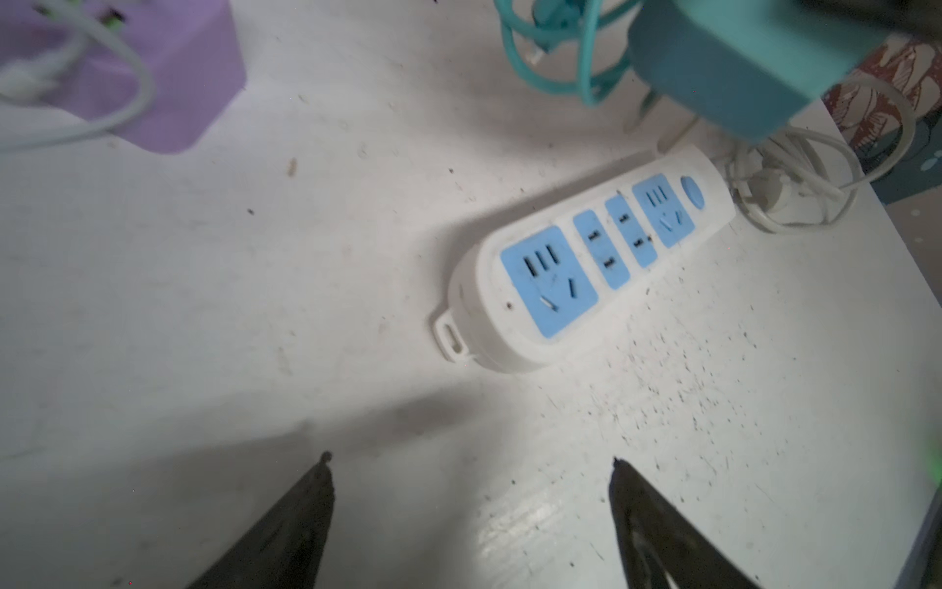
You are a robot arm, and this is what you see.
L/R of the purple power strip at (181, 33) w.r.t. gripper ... Left.
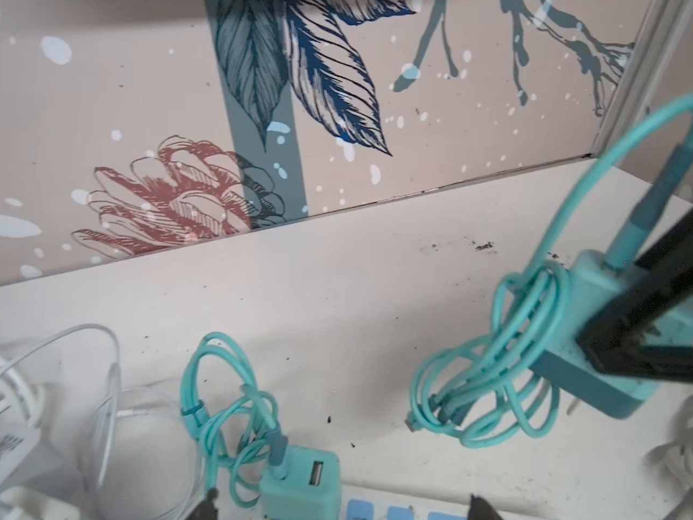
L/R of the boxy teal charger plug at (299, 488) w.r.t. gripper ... Left.
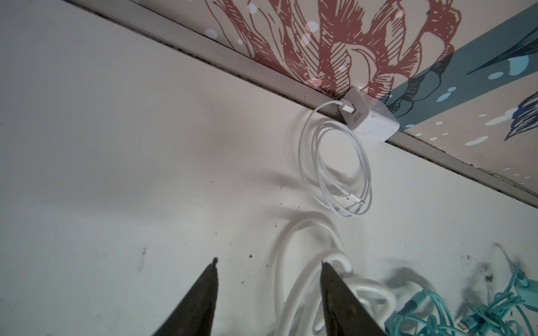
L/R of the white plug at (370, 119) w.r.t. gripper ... Right.
